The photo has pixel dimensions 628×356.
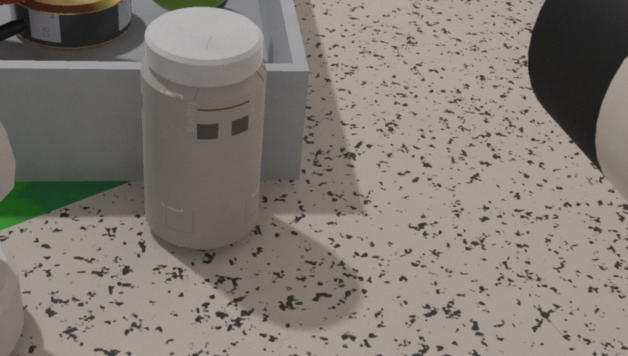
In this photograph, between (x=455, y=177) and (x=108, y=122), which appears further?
(x=455, y=177)

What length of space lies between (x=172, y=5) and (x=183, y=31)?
0.522ft

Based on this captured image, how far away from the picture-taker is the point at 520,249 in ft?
1.719

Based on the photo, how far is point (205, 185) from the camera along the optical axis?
0.468 meters

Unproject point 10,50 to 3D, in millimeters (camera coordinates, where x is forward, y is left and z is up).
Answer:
(645, 210, 88)

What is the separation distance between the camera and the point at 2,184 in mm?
396

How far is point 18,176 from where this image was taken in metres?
0.533

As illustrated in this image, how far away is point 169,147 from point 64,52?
9.02 inches

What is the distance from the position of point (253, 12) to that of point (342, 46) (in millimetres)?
79

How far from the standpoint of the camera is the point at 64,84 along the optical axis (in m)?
0.501

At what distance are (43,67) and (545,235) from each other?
0.295 meters

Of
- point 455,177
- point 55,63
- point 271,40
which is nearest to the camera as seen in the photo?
point 55,63

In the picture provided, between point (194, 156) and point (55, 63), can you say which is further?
point (55, 63)

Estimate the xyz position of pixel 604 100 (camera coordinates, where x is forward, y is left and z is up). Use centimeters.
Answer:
(24.7, -7.7, 2.1)

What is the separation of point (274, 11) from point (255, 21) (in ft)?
0.315

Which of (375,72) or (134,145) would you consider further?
(375,72)

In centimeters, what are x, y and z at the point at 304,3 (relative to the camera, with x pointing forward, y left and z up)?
(74.8, 0.8, 14.0)

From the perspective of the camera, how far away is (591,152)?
263 millimetres

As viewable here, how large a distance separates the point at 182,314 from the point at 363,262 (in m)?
0.104

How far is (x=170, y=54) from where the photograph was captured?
0.432 metres

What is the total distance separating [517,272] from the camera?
508 mm

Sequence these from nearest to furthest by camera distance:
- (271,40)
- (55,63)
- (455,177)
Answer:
(55,63) < (455,177) < (271,40)

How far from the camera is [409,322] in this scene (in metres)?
0.471
